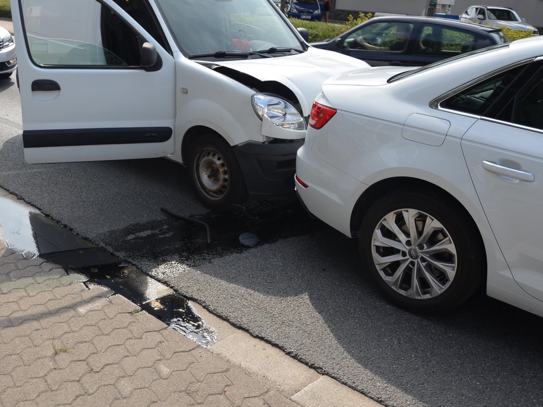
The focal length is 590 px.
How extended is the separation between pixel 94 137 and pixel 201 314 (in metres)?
2.09

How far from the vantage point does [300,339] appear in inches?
133

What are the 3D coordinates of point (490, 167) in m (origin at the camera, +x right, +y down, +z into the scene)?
(1.13, -0.19, 3.07)

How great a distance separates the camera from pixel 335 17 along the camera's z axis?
129 ft

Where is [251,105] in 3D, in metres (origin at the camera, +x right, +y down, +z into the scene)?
(-0.16, -0.76, 4.55)

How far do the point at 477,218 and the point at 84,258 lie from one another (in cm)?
271

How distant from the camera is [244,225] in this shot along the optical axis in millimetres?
4916

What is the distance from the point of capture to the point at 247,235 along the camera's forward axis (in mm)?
4705

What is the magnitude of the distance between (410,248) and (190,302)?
4.65ft

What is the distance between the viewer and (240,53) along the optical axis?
5.48 metres

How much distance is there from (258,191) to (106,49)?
1.86 m

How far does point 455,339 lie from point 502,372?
339 millimetres

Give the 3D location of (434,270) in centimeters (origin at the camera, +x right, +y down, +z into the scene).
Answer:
(96, 39, 349)

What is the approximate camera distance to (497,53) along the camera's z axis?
334 centimetres

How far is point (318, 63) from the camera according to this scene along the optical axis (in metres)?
5.47

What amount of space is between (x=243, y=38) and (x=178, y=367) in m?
3.59

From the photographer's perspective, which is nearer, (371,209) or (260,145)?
(371,209)

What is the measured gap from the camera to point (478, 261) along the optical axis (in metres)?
3.27

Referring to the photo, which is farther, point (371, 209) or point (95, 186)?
point (95, 186)

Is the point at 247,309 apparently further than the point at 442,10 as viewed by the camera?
No

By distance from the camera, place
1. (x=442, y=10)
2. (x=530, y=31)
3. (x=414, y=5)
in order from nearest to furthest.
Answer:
(x=530, y=31)
(x=442, y=10)
(x=414, y=5)

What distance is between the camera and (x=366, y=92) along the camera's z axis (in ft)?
12.5

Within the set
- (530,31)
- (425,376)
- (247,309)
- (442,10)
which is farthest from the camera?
(442,10)
